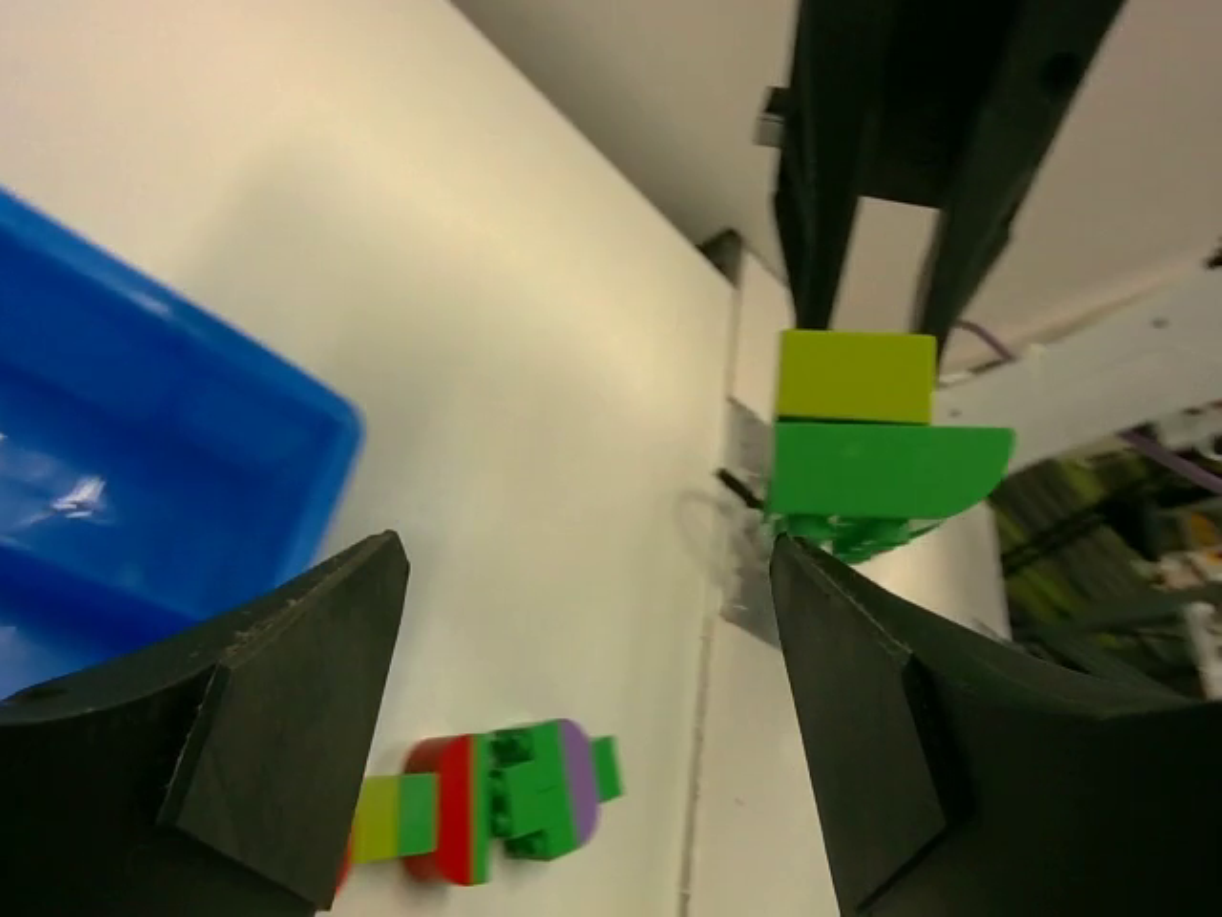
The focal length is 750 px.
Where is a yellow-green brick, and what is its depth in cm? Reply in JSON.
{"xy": [837, 373], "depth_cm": 15.5}
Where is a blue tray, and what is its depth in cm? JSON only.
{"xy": [176, 463], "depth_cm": 31.4}
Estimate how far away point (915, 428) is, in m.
0.150
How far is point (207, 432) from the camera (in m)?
0.305
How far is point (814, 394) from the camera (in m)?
0.155
